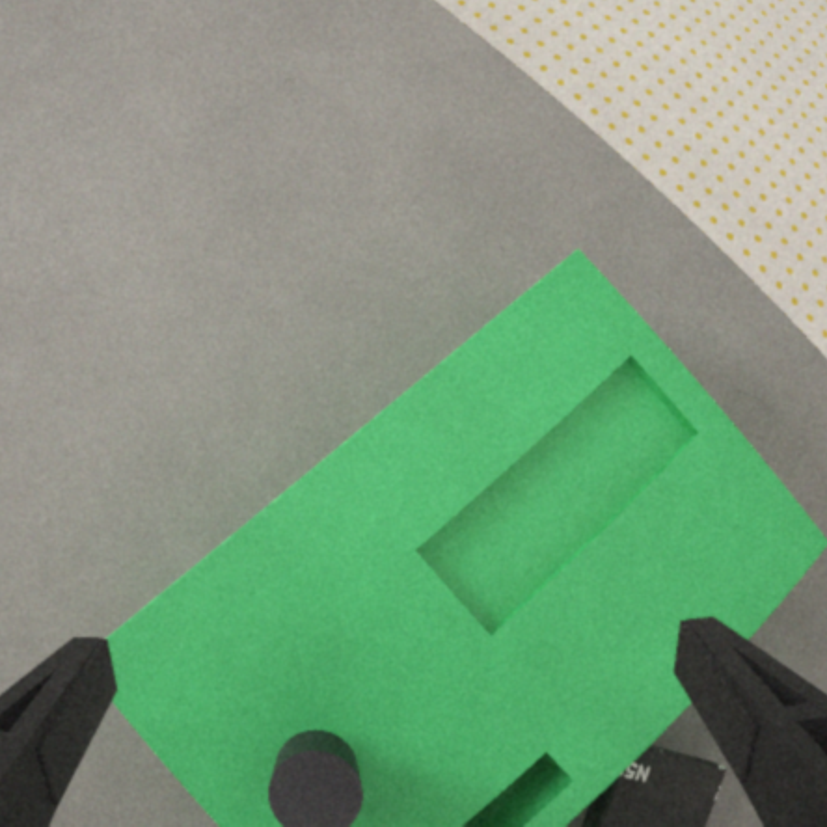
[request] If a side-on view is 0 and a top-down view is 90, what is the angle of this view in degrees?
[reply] 76°
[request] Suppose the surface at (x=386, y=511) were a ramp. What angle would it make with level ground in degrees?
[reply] 0°
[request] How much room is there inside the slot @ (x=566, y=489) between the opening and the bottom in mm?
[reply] 5 mm
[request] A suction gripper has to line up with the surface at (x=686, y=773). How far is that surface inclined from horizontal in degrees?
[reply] 0°
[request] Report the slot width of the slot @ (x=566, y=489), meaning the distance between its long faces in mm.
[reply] 28 mm
